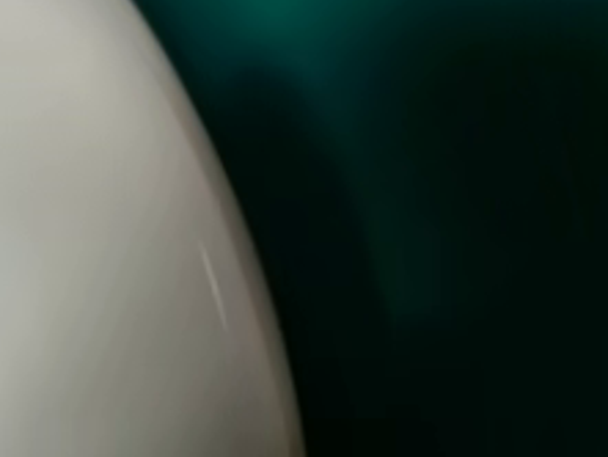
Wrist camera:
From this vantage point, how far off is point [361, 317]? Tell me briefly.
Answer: Estimated at 9.7 centimeters.
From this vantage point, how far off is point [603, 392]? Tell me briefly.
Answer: Estimated at 9.2 centimeters.
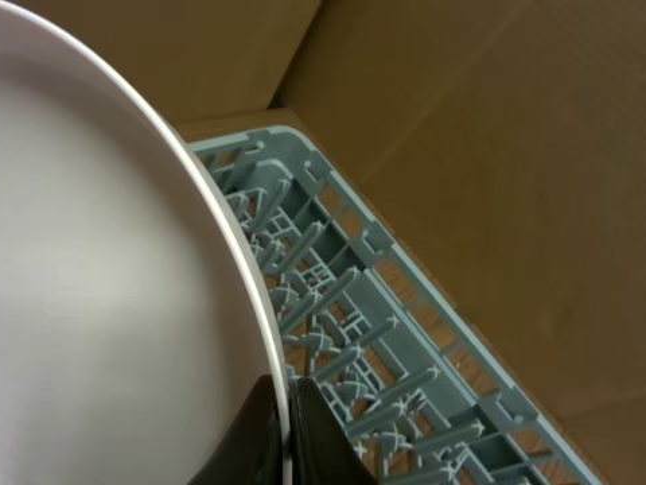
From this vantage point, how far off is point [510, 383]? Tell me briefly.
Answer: Estimated at 38.6 centimeters.
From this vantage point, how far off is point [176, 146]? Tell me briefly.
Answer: Estimated at 8.5 centimeters.
